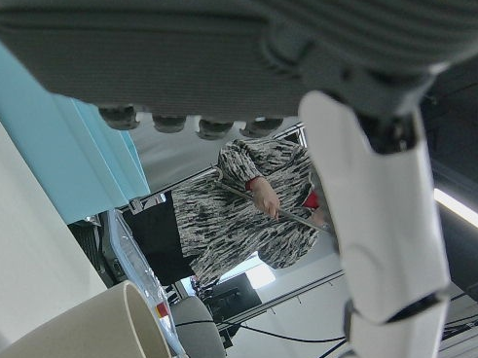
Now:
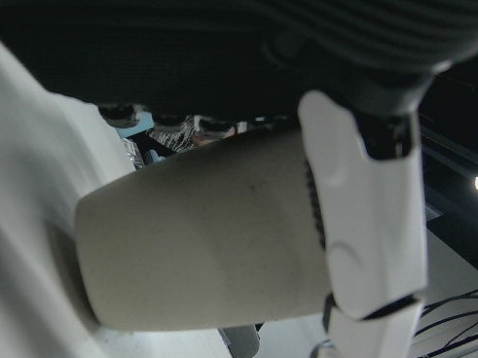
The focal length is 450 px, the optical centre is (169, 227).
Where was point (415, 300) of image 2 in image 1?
on the gripper
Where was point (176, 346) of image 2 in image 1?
out of view
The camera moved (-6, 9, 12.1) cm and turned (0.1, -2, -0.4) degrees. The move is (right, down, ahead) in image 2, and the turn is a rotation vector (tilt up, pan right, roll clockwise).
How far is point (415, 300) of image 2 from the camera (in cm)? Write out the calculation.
Same point in image 1: it moves with the camera, so can't triangulate
Depth ≈ 8.0 cm
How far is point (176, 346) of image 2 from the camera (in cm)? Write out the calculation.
Same point in image 1: out of view, so can't triangulate
Depth ≈ 29.7 cm
